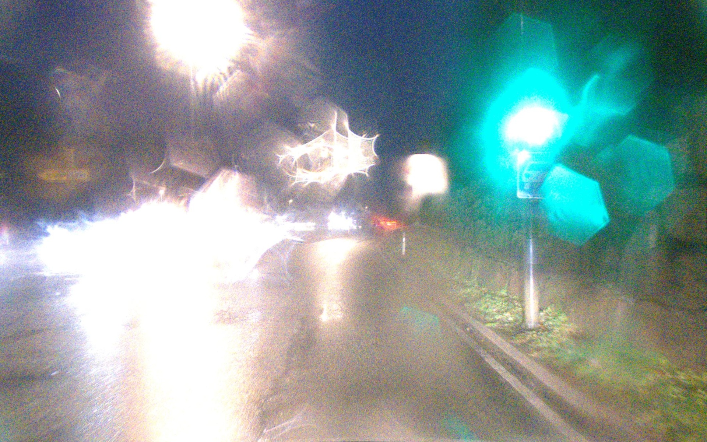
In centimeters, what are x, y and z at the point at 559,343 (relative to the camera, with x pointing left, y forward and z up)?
(-237, 702, -142)

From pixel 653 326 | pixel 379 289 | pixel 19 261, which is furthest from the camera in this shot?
pixel 19 261

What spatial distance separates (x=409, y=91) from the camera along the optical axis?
22.4 m

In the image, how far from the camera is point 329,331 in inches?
342

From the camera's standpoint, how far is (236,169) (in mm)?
32162

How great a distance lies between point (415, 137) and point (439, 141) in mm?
931

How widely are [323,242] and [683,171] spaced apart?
63827mm

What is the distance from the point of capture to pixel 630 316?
6473 mm

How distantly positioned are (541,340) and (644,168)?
2421 millimetres

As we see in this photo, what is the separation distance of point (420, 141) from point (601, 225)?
50.0ft

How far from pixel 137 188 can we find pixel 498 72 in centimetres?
1283

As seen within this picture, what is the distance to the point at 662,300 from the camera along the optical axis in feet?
18.7

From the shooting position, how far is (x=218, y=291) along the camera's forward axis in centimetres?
1380

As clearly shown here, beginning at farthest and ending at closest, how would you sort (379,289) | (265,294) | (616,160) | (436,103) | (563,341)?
(436,103)
(379,289)
(265,294)
(616,160)
(563,341)

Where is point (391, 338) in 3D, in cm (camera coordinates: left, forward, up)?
(-45, 820, -159)

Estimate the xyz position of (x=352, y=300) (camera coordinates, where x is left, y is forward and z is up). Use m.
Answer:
(0.14, 12.17, -1.63)

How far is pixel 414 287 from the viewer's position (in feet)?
49.4

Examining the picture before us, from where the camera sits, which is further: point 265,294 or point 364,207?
point 364,207

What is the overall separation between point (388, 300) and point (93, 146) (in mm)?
10174

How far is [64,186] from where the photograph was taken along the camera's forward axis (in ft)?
55.7

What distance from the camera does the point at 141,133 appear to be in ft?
57.7

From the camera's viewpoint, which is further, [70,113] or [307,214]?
[307,214]

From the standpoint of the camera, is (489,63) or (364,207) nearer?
(489,63)
